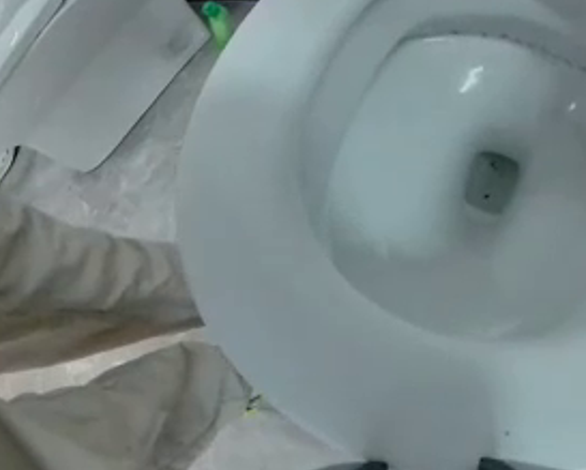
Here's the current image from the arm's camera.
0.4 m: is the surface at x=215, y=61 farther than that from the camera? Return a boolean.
True
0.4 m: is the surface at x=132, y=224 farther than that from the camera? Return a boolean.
True
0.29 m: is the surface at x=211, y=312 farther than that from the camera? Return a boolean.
False
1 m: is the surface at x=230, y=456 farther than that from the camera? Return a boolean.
False
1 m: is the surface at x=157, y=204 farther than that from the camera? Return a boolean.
False
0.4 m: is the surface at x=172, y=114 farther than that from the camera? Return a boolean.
True
